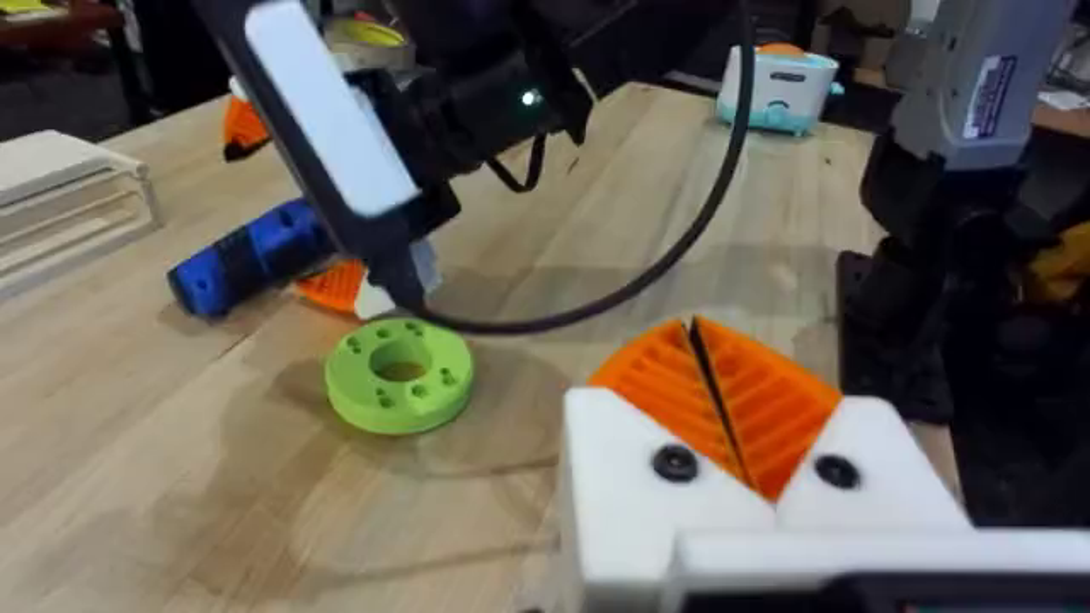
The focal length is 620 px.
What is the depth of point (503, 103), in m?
0.316
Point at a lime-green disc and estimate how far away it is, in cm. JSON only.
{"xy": [399, 365], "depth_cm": 39.5}
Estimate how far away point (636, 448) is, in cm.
11.8
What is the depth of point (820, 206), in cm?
65.1
